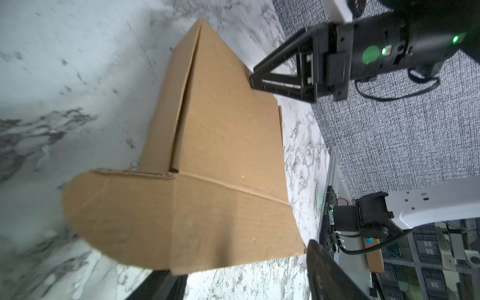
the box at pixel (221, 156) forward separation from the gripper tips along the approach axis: 0.055 m
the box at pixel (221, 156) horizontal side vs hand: left
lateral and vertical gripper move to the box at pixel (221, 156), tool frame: 0.019 m left; 0.026 m up
